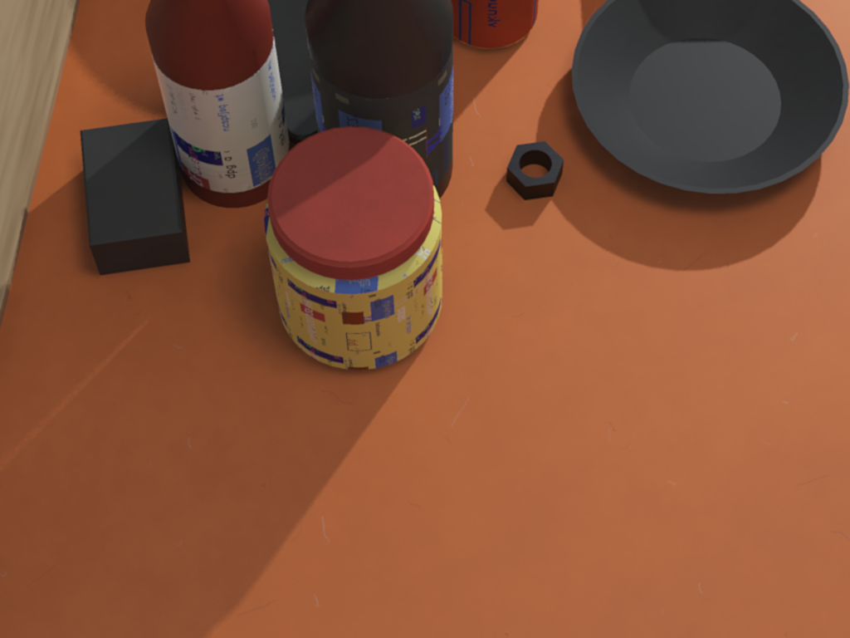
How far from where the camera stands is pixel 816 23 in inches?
35.57

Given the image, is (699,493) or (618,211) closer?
(699,493)

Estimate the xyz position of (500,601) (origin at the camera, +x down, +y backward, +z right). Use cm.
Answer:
(12.8, -77.9, 3.4)

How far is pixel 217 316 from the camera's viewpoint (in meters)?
0.85

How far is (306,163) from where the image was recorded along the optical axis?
77.2 cm

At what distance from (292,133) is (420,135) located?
0.10 metres

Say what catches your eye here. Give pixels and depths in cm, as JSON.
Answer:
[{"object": "jar", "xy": [355, 247], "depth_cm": 75.1}, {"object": "nut", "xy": [539, 158], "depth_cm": 88.5}]

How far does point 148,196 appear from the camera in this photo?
84.7 cm

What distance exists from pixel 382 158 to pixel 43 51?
249 mm

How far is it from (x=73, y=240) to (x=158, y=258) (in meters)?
0.05

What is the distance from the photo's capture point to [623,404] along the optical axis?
2.708 feet

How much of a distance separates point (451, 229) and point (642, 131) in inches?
4.55

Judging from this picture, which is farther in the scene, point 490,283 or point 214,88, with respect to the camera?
point 490,283

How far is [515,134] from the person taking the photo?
0.90m

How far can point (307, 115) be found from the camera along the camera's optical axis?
0.90m

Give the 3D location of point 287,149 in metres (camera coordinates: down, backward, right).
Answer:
(-0.087, -0.877, -0.070)

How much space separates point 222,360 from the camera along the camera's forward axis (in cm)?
83.9

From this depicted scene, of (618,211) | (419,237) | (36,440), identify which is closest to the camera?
(419,237)
